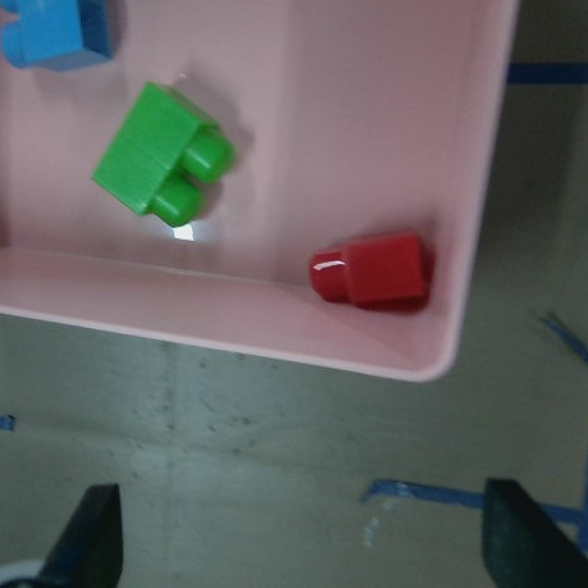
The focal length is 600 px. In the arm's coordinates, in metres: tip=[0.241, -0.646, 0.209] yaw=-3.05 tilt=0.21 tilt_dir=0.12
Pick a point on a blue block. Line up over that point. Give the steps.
Blue block: at (57, 33)
Going straight down, the gripper lands at: (347, 333)
Gap right in the image ~ -0.155 m
Gap up in the image ~ 0.176 m
Image right, in the arm's axes = (cos(yaw), sin(yaw)) = (cos(-3.05), sin(-3.05)) = (-0.996, -0.091)
Image up, in the arm's axes = (-sin(yaw), cos(yaw)) = (0.091, -0.996)
Move = gap right * image right + gap up * image up = -0.155 * (-0.996, -0.091) + 0.176 * (0.091, -0.996) = (0.170, -0.161) m
New position = tip + move = (0.241, -0.646) + (0.170, -0.161) = (0.411, -0.807) m
Length of the move = sqrt(0.170**2 + (-0.161)**2) = 0.234 m
Already lined up (within 0.02 m)? 0.234 >= 0.02, so no
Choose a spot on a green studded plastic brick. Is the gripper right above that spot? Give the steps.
Green studded plastic brick: at (168, 142)
Going straight down, the gripper lands at: (347, 333)
Gap right in the image ~ -0.094 m
Gap up in the image ~ 0.115 m
Image right, in the arm's axes = (cos(yaw), sin(yaw)) = (cos(-3.05), sin(-3.05)) = (-0.996, -0.091)
Image up, in the arm's axes = (-sin(yaw), cos(yaw)) = (0.091, -0.996)
Move = gap right * image right + gap up * image up = -0.094 * (-0.996, -0.091) + 0.115 * (0.091, -0.996) = (0.104, -0.106) m
New position = tip + move = (0.241, -0.646) + (0.104, -0.106) = (0.345, -0.752) m
Length of the move = sqrt(0.104**2 + (-0.106)**2) = 0.148 m
Lined up (within 0.02 m)? 0.148 >= 0.02, so no
